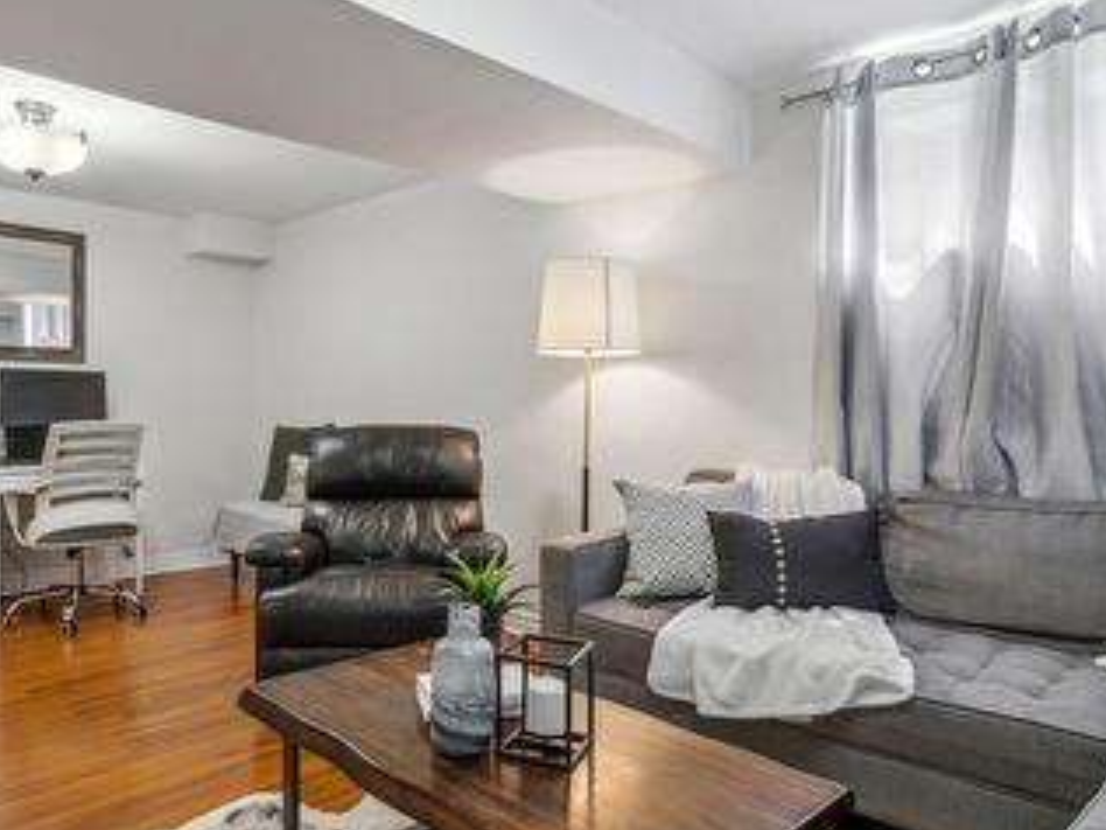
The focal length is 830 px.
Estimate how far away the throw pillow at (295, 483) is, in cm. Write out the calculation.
Edge pixels: (300, 453), (291, 507)
Physical size ≈ 32.9 cm
Size in pixels = sqrt((300 - 291)^2 + (507 - 453)^2) = 55 px
Distance = focal length * physical size / size in pixels = 830 * 32.9 / 55 = 496.5 cm
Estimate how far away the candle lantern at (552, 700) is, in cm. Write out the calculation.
Edge pixels: (545, 633), (545, 765)
Physical size ≈ 24.2 cm
Size in pixels = 765 - 633 = 132 px
Distance = focal length * physical size / size in pixels = 830 * 24.2 / 132 = 152.2 cm
